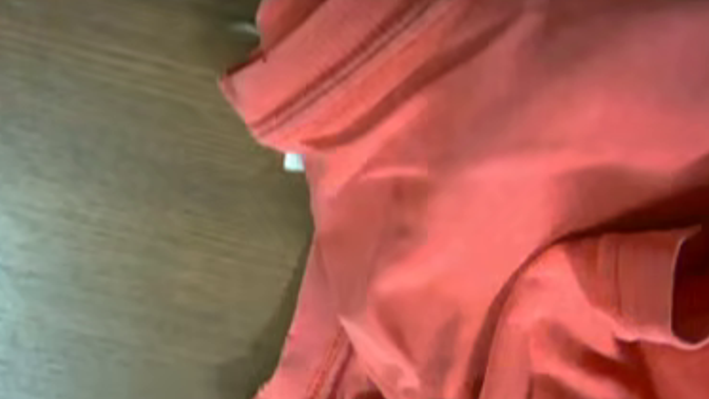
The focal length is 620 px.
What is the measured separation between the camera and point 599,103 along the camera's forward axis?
0.135 metres

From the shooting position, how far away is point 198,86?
6.55 inches

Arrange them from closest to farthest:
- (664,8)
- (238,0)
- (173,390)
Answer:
(664,8), (238,0), (173,390)

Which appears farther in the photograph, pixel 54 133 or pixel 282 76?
pixel 54 133

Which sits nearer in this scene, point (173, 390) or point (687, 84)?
point (687, 84)

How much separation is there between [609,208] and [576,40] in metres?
0.040

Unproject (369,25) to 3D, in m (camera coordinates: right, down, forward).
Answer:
(0.003, -0.037, 0.134)

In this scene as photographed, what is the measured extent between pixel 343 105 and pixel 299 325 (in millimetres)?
79

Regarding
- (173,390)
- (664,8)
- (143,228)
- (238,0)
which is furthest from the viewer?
(173,390)

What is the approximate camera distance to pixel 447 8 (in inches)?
5.18

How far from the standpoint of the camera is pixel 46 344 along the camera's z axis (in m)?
0.198

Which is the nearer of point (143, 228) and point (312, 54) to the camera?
point (312, 54)

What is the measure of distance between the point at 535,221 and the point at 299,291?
0.243 feet

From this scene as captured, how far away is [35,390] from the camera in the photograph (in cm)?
20.5

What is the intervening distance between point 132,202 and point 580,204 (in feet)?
0.401

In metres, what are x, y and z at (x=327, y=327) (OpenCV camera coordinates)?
(-0.008, 0.039, 0.186)

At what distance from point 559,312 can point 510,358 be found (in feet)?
0.058

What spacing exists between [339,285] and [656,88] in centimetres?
8.5

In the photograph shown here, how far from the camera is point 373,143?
14.3cm

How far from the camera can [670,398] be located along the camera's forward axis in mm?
158

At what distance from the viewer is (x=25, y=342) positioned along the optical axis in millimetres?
197

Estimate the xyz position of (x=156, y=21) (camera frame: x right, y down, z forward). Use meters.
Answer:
(-0.052, -0.047, 0.160)

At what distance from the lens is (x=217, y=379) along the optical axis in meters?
0.202
